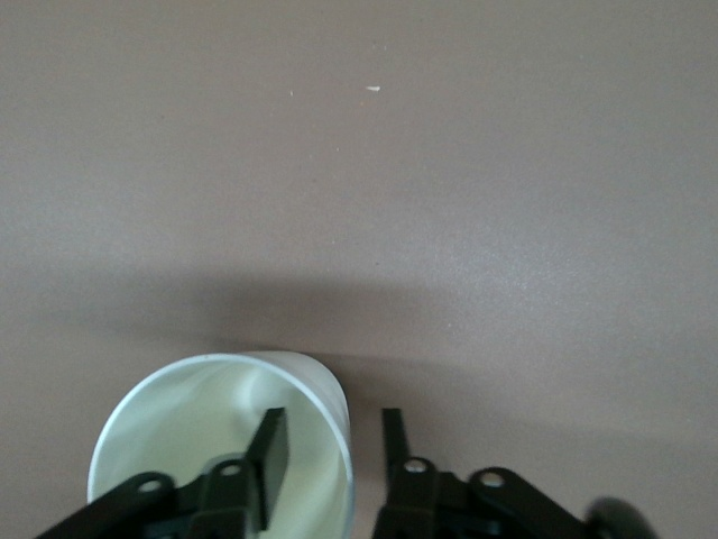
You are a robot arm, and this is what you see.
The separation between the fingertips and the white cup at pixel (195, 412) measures 5.4 cm.
